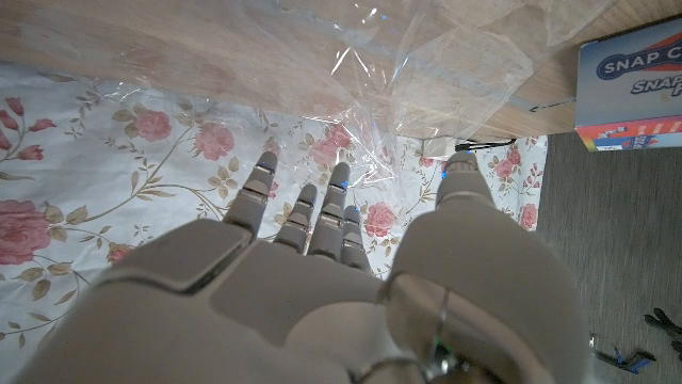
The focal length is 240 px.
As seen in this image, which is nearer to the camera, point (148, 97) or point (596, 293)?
point (148, 97)

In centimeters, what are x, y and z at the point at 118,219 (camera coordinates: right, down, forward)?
(-34.8, 2.7, 36.3)

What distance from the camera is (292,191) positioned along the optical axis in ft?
1.60

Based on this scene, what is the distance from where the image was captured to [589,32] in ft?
0.62

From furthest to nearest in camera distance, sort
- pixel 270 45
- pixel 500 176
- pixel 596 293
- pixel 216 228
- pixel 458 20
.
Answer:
pixel 596 293, pixel 500 176, pixel 270 45, pixel 458 20, pixel 216 228

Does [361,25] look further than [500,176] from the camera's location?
No

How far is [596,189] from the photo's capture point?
1305 mm

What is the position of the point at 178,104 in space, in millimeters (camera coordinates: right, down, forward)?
(-280, -149, 396)

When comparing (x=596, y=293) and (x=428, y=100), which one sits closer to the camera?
(x=428, y=100)

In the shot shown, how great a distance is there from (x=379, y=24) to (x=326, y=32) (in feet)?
0.15

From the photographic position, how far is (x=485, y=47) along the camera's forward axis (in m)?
0.21

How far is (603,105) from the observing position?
7.69 inches

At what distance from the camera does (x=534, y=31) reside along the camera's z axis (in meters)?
0.19

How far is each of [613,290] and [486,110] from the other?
63.61 inches

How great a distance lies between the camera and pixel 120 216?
36.4 centimetres

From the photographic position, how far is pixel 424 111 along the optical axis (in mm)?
389

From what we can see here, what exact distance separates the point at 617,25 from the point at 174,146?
1.767 ft

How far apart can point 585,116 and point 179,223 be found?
538mm

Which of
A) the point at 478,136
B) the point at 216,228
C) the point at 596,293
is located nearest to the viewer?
the point at 216,228

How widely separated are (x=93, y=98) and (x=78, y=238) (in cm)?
19.0

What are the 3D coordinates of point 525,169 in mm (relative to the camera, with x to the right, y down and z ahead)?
(592, -95, 778)

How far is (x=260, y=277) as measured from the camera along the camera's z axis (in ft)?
0.22

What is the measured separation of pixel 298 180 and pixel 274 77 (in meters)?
0.23
